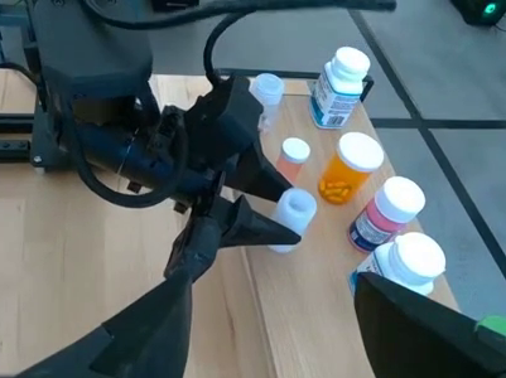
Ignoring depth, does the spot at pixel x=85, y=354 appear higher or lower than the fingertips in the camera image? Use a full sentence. The spot at pixel x=85, y=354 is lower in the camera image.
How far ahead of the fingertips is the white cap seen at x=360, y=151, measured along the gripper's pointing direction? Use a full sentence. The axial distance from the jaws to the white cap seen at x=360, y=151 is 28.6 centimeters.
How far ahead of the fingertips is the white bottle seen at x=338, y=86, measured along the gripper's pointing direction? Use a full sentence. The axial distance from the jaws to the white bottle seen at x=338, y=86 is 37.0 centimeters.
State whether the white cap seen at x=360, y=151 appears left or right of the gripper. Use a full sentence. Compared with the jaws, the white cap seen at x=360, y=151 is off to the right.
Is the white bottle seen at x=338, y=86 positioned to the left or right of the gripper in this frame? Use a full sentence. To reach the white bottle seen at x=338, y=86, the hand has to go right.
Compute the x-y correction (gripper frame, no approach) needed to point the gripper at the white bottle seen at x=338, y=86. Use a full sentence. To center the white bottle seen at x=338, y=86 on the tool axis, the gripper moves 10.1 centimeters right and 4.1 centimeters up.
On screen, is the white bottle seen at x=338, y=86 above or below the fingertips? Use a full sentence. In the photo, the white bottle seen at x=338, y=86 is above the fingertips.
